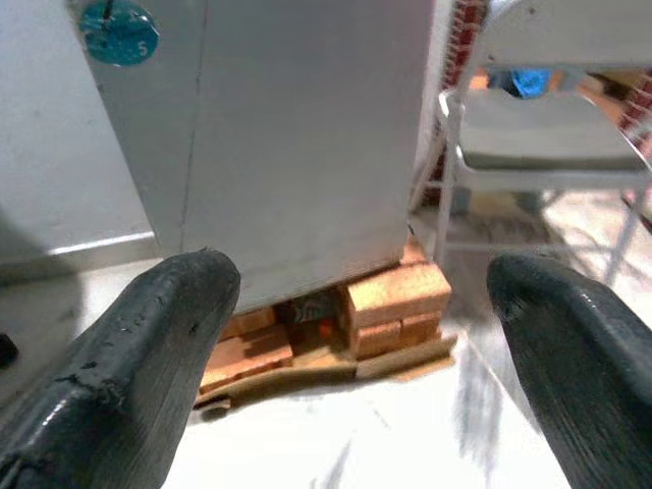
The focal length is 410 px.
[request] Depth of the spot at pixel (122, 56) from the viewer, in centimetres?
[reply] 42.4
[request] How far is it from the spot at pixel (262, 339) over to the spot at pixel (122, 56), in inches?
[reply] 24.8
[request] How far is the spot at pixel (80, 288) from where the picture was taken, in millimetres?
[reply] 1103
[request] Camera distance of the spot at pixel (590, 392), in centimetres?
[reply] 6.6
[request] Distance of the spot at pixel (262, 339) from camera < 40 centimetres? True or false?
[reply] false
